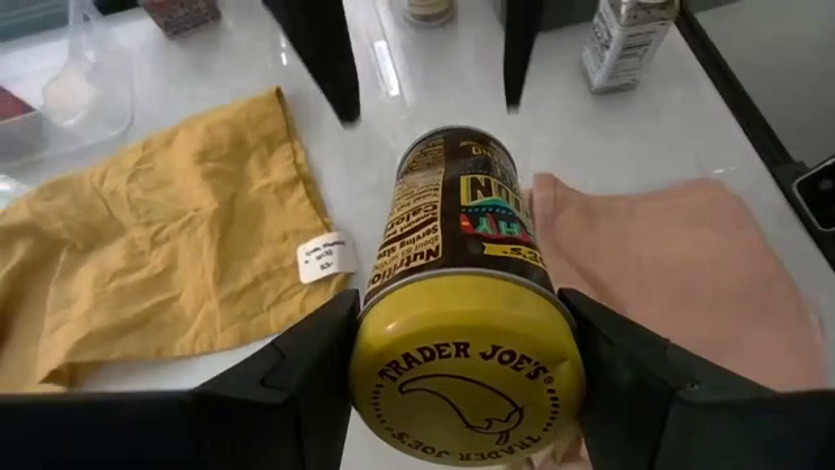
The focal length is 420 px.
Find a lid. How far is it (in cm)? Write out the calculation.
Position in the image: (467, 384)
Edge pixels: (350, 370), (582, 370)
Size in pixels = 582 - 350 = 232 px
Physical size: about 4.4 cm
Depth = focal length * physical size / size in pixels = 420 * 4.4 / 232 = 8.0 cm
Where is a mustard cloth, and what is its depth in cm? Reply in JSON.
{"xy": [149, 273], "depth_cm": 34.5}
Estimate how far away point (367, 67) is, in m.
0.41
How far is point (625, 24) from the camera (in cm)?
30.2
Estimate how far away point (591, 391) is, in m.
0.08
